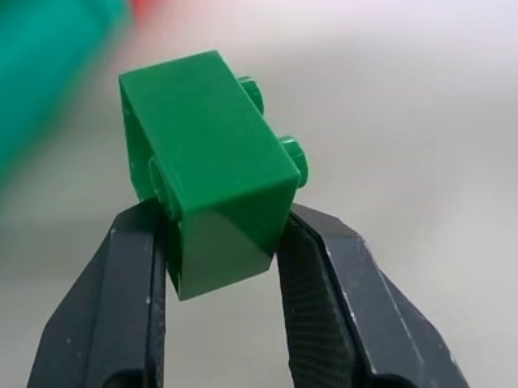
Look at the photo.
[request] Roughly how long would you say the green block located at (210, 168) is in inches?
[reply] 1.7 inches
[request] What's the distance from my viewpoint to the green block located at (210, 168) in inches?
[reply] 3.2 inches
